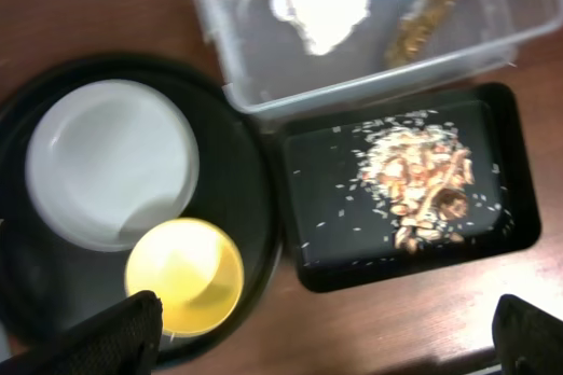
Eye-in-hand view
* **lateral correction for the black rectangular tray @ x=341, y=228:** Right
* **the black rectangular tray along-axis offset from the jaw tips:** 28 centimeters
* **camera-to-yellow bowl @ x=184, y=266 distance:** 40 centimeters
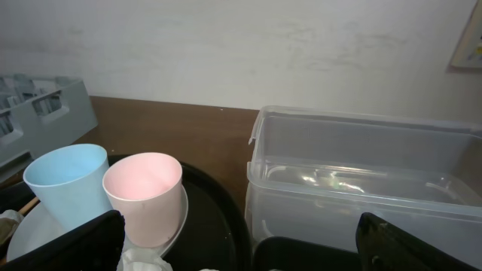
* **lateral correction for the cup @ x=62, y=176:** Left
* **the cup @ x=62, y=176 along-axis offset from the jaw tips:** 16 centimeters
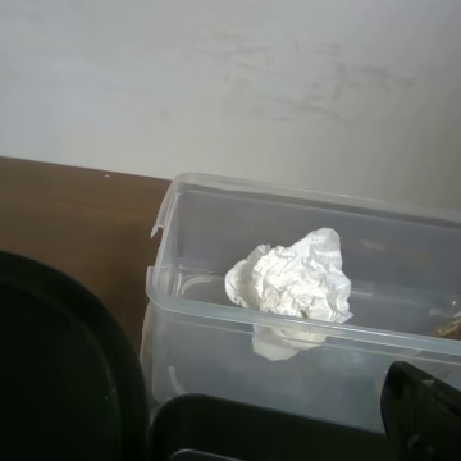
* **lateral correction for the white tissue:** Right
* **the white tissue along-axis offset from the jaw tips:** 21 centimeters
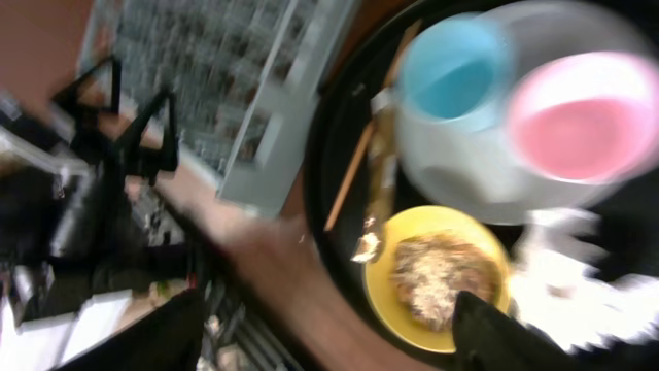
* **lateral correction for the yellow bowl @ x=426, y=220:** Right
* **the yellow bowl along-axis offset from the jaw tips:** 19 centimeters
